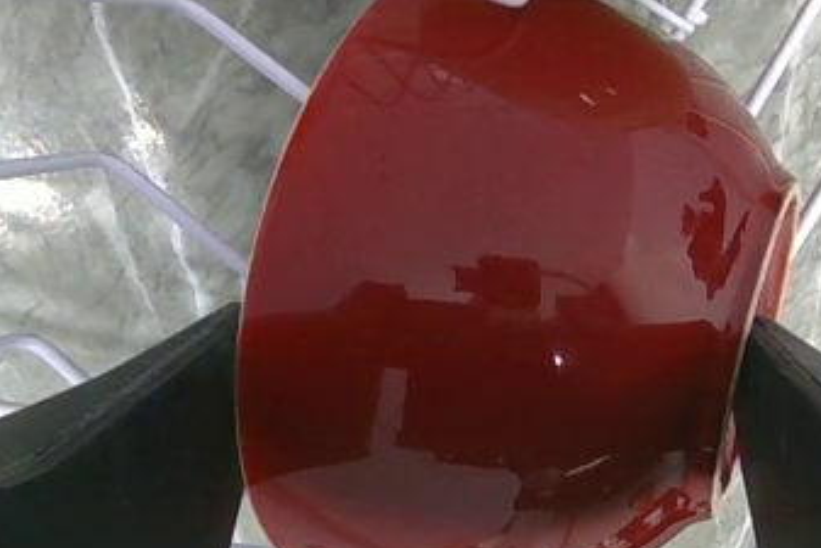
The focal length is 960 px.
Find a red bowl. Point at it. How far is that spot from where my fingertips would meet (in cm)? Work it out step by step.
Where the fingertips would meet: at (499, 331), depth: about 14.9 cm
Red bowl: at (522, 254), depth: about 12.5 cm
Ahead = object depth - fingertip depth = 12.5 - 14.9 = -2.4 cm
Right of the fingertips: about 0.4 cm
Down from the fingertips: about -1.3 cm
Distance = sqrt(ahead^2 + right^2 + down^2) = sqrt((-2.4)^2 + 0.4^2 + (-1.3)^2) = 2.8 cm
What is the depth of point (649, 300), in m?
0.129
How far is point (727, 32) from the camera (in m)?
0.267
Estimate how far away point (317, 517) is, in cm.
13.3
